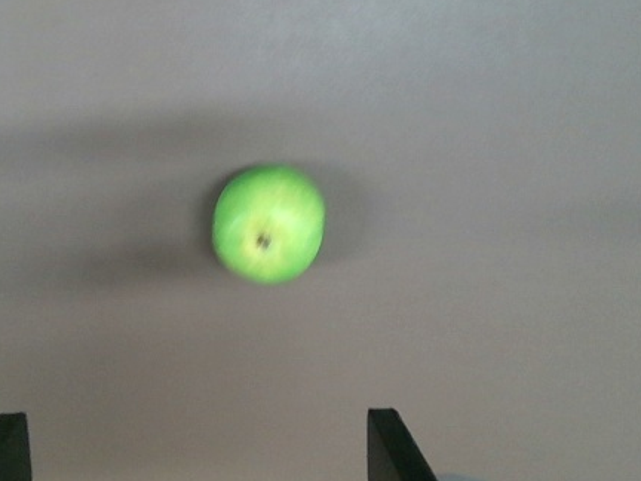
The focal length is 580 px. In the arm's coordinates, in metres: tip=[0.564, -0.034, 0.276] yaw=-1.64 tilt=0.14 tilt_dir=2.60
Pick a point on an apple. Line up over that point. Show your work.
Apple: pixel (270, 208)
Going straight down, the gripper lands at: (237, 223)
Error right in the image ≈ 0.021 m
Error up in the image ≈ 0.010 m
Image right, in the arm's axes = (cos(yaw), sin(yaw)) = (cos(-1.64), sin(-1.64)) = (-0.069, -0.998)
Image up, in the arm's axes = (-sin(yaw), cos(yaw)) = (0.998, -0.069)
Move = error right × image right + error up × image up = 0.021 × (-0.069, -0.998) + 0.010 × (0.998, -0.069) = (0.009, -0.022) m
Target = tip + move = (0.564, -0.034) + (0.009, -0.022) = (0.573, -0.056) m
Length of the move = √(0.009² + (-0.022)²) = 0.024 m
Already lined up (within 0.02 m)? 0.024 ≥ 0.02, so no
